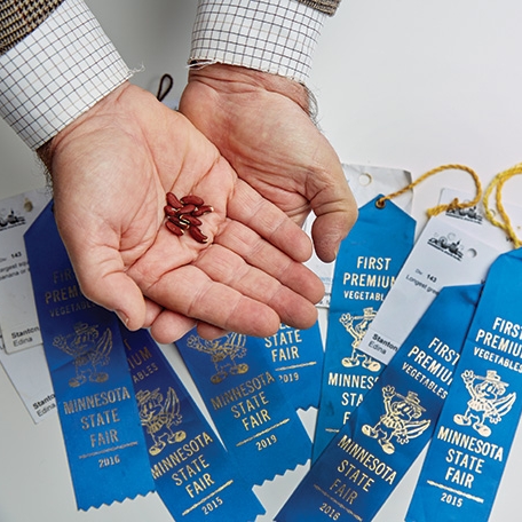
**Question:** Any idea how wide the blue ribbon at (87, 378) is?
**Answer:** 2.0 inches

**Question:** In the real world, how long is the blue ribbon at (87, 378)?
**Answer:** 7.9 inches

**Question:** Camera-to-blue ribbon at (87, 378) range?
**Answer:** 28.2 inches

